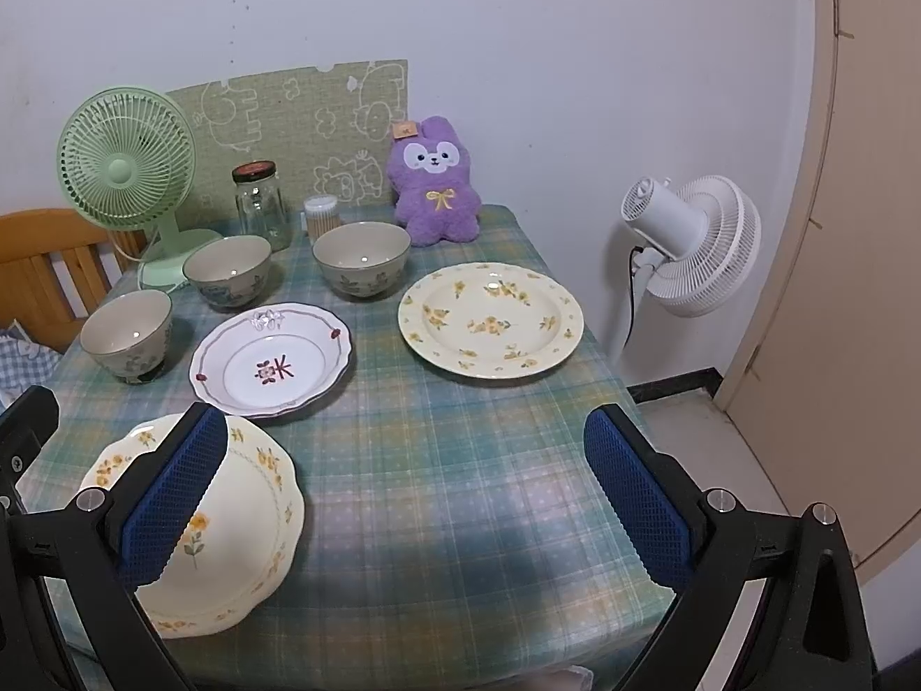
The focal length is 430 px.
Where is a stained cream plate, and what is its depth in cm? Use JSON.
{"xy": [483, 321], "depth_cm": 49.8}
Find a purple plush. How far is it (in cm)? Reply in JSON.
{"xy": [429, 165], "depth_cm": 65.7}
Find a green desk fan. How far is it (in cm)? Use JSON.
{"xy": [126, 147], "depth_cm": 46.3}
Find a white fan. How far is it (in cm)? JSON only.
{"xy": [700, 232], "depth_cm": 64.0}
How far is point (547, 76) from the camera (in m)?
0.69
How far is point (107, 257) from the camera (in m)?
0.78
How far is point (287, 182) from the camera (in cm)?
75.8
